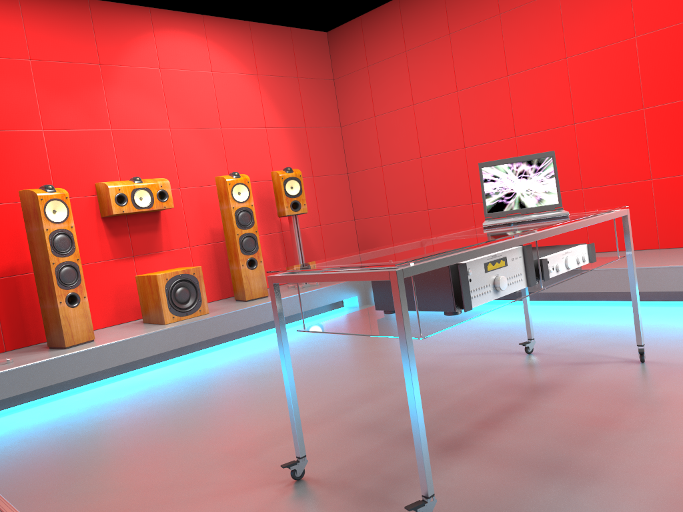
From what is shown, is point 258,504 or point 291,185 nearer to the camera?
point 258,504

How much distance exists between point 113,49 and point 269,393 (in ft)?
10.4

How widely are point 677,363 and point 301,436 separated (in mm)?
1662

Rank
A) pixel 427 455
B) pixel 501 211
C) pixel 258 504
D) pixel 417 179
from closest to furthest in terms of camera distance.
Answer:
1. pixel 427 455
2. pixel 258 504
3. pixel 501 211
4. pixel 417 179

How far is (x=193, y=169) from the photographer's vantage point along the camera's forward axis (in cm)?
507

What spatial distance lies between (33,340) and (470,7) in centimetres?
430

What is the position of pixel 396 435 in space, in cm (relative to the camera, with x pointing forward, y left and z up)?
(218, -20, -66)

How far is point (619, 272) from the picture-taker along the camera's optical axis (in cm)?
366

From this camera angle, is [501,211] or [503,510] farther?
[501,211]

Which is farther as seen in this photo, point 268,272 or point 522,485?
point 268,272

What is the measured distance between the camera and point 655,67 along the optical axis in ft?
13.3

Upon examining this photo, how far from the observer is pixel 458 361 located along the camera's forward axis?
303cm

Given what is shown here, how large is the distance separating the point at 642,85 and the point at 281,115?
314cm

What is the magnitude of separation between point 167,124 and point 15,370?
2.38 metres

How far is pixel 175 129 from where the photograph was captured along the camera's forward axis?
4968 mm

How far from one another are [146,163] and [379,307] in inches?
133

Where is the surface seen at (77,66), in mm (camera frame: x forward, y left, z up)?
(4435, 1983, 1423)

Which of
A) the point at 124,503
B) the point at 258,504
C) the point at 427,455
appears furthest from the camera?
the point at 124,503

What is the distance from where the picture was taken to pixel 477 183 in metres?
5.21

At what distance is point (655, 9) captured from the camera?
401 centimetres

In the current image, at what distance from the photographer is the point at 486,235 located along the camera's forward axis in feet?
6.61

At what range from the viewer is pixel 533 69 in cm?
468

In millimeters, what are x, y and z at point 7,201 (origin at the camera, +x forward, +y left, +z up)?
(4064, 2298, 374)
